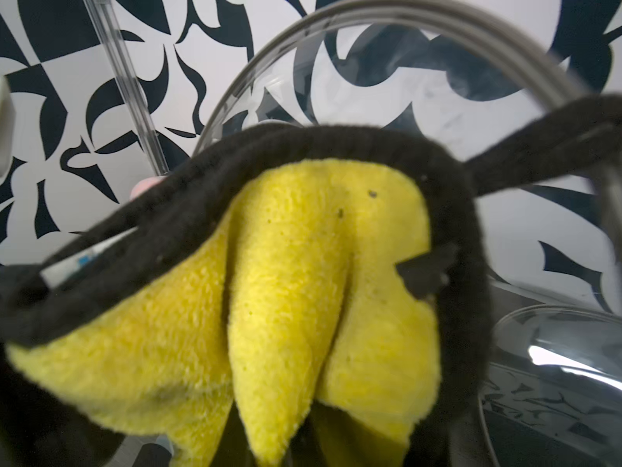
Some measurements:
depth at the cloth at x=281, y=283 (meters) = 0.065
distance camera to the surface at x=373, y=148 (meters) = 0.069
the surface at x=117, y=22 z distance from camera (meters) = 0.478
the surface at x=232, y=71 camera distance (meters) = 0.470
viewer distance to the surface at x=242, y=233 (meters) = 0.068
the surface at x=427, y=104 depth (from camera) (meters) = 0.405
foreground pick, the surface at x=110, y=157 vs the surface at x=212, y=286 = surface at x=212, y=286
